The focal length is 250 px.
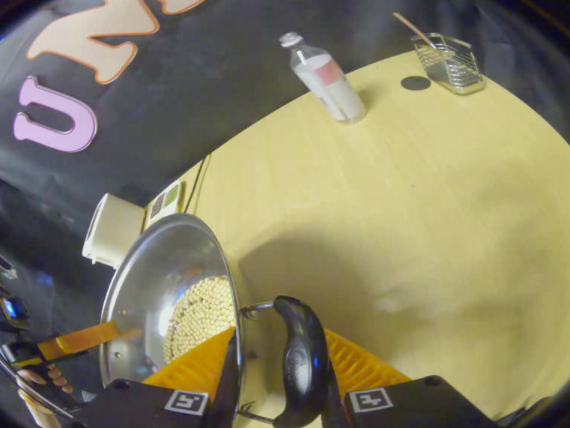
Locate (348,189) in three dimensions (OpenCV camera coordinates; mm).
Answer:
(82, -37, 302)

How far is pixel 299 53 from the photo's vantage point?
258 mm

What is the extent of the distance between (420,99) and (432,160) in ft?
0.48

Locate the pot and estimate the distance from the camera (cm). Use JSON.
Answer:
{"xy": [160, 279], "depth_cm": 25.6}

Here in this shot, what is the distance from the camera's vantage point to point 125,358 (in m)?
0.21

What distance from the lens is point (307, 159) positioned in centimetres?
37.5

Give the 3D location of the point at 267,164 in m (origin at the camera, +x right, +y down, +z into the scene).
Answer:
(-0.031, -0.103, 0.432)

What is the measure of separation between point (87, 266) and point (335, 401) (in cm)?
108.9

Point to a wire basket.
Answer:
[452,64]

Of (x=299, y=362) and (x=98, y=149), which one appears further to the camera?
(x=98, y=149)

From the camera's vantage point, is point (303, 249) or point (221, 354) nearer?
point (221, 354)

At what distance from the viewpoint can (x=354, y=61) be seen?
1.364ft

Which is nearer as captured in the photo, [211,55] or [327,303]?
[327,303]

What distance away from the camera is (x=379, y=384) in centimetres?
6.7

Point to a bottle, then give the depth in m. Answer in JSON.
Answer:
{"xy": [329, 83], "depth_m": 0.286}

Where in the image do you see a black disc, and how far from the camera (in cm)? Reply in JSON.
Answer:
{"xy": [414, 83], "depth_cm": 31.5}

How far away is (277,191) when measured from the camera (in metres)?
0.38

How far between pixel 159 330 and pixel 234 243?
19.6cm

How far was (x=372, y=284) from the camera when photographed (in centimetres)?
22.3

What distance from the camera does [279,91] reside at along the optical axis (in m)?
0.49

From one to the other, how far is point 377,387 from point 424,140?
0.31 m
